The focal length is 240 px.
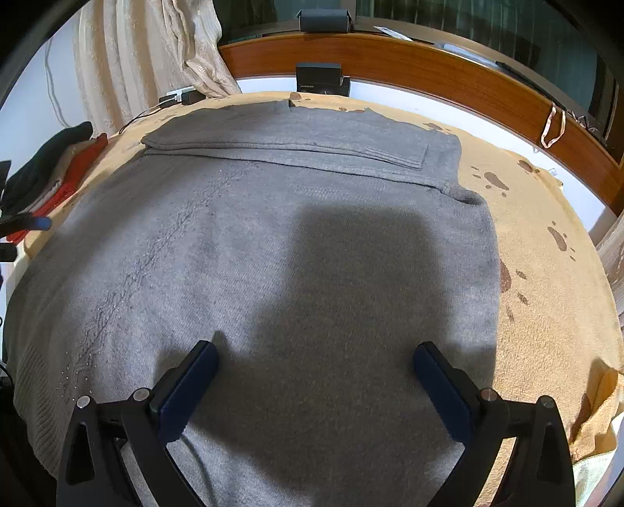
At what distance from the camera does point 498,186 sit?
226 millimetres

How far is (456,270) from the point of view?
0.139m

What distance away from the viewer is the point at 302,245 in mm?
152

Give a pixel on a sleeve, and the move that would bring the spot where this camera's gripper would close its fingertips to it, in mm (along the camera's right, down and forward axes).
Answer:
(288, 144), offset (-29, -173, 94)

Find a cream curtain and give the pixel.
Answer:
(156, 50)

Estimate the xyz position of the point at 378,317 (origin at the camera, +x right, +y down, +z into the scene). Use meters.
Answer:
(0.034, 0.022, 0.123)

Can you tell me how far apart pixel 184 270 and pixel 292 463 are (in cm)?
12.9

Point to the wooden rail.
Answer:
(429, 74)

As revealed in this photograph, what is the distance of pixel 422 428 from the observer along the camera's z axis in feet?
0.284

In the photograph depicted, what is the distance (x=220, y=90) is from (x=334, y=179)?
1.877 feet

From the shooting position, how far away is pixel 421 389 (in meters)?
0.099

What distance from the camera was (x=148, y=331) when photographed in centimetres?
11.6

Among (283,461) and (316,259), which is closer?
(283,461)

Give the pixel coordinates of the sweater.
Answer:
(273, 253)

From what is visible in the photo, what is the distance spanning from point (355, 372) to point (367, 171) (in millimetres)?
170

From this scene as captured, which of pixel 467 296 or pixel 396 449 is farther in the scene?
pixel 467 296

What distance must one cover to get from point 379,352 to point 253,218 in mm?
124

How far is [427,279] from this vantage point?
0.446 ft

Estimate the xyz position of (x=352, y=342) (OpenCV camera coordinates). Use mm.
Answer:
(18, 33, 115)

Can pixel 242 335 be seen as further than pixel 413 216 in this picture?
No

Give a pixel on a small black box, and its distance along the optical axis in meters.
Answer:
[319, 79], 0.390 meters

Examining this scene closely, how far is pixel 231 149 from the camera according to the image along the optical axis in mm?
235
